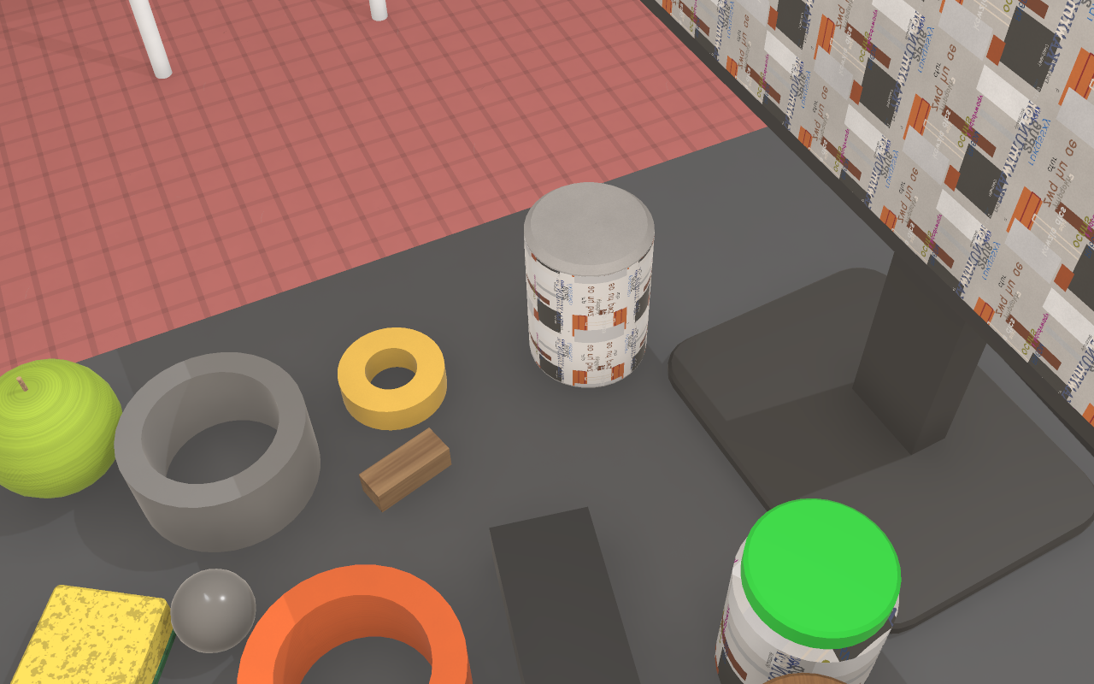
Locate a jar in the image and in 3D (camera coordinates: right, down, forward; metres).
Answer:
(808, 596), at (0.114, 0.110, 0.498)

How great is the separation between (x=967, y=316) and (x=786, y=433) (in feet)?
0.497

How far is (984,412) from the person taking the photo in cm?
67.9

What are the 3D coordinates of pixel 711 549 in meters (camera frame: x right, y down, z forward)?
(0.091, 0.115, 0.637)

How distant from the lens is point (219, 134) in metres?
1.817

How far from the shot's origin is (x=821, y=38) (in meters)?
0.569

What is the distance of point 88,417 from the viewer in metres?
0.630

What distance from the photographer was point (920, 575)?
613mm

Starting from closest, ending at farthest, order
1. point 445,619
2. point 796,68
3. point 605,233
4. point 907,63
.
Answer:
1. point 907,63
2. point 445,619
3. point 796,68
4. point 605,233

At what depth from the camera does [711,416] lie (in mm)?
681

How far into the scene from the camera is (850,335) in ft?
2.358

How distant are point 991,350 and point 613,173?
1.067 m

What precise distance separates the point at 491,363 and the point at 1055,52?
1.266ft

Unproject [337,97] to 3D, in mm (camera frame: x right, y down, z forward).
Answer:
(-343, -400, 1870)

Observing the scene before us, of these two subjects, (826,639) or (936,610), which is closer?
(826,639)

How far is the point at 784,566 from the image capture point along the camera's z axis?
50.7 centimetres

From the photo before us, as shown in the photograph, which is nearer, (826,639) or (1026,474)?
(826,639)

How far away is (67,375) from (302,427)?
0.134m
